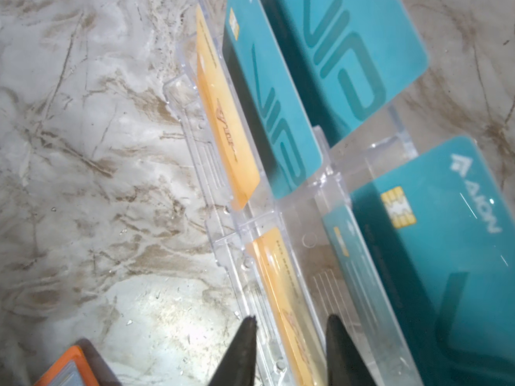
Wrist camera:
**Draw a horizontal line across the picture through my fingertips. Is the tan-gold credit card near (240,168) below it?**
no

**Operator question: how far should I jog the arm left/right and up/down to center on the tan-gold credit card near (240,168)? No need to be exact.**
0.02 m left / 0.03 m up

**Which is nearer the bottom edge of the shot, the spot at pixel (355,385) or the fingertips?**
the spot at pixel (355,385)

